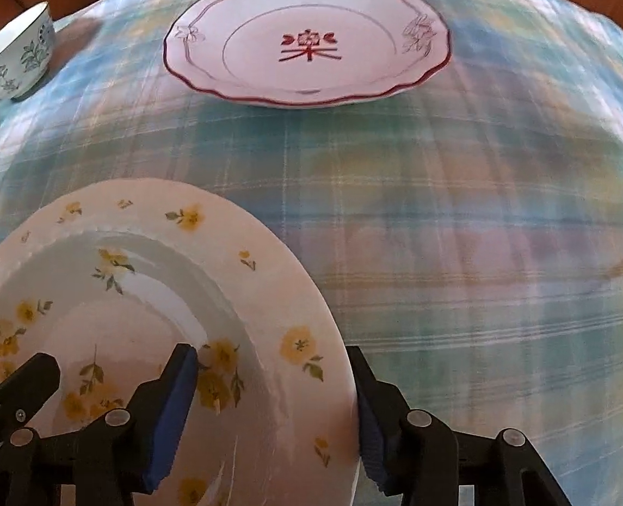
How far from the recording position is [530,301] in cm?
13.4

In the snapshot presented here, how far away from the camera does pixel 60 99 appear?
0.671ft

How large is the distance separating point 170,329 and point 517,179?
0.190 meters

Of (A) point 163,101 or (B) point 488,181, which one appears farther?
(A) point 163,101

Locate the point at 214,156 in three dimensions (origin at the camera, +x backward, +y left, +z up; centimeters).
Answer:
(-16.8, 5.0, 5.2)

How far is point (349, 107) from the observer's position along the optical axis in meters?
0.177

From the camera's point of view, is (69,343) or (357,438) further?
(69,343)

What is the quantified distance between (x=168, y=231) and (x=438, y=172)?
0.130 meters

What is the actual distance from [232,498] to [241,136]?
0.563ft

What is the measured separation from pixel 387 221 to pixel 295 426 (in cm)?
9.8

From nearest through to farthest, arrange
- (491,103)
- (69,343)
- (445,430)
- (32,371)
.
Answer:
(445,430)
(32,371)
(69,343)
(491,103)

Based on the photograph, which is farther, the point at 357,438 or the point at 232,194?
the point at 232,194

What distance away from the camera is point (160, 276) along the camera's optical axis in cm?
12.3

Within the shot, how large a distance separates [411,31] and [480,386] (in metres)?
0.203

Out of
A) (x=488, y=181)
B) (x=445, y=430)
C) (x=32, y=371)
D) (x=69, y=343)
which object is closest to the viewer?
(x=445, y=430)

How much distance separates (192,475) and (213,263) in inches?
3.40

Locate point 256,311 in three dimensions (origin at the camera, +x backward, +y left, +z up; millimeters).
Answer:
(-102, 17, -18)

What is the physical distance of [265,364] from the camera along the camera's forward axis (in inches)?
3.72

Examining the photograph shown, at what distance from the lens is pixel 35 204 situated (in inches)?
6.49

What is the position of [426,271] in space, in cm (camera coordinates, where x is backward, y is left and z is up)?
(-14.2, -5.1, -0.8)

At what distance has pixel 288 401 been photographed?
8.9cm

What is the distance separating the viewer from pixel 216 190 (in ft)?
0.524

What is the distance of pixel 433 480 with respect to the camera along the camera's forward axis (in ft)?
0.176
